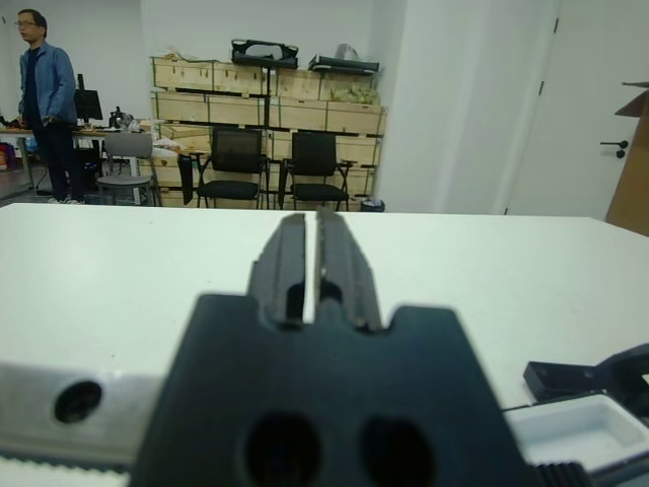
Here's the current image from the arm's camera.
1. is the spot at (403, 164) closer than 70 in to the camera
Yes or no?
no
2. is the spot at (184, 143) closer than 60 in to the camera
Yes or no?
no
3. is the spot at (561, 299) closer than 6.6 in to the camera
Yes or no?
no
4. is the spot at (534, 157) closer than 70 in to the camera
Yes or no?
no
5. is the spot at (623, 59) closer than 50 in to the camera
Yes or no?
no
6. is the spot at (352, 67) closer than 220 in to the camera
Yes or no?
yes
